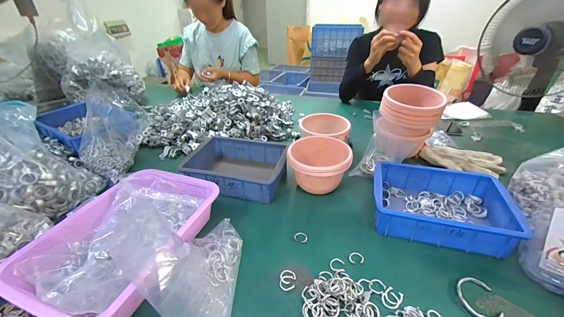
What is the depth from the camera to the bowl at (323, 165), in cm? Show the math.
Edge pixels: (287, 159), (352, 159)
Actual size across the line of sight ~ 16.0 cm
Size in the image = 352 - 287 = 65 px
Focal length ~ 250 px
Distance from the camera = focal length * actual size / size in the image = 250 * 16.0 / 65 = 61.5 cm
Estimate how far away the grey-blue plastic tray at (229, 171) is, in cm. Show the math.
Edge pixels: (183, 161), (286, 175)
Actual size across the line of sight ~ 27.3 cm
Size in the image = sqrt((286 - 183)**2 + (175 - 161)**2) = 104 px
Distance from the camera = focal length * actual size / size in the image = 250 * 27.3 / 104 = 65.6 cm
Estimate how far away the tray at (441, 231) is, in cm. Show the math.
Edge pixels: (373, 193), (528, 224)
Actual size across the line of sight ~ 32.9 cm
Size in the image = sqrt((528 - 373)**2 + (224 - 193)**2) = 158 px
Distance from the camera = focal length * actual size / size in the image = 250 * 32.9 / 158 = 52.1 cm
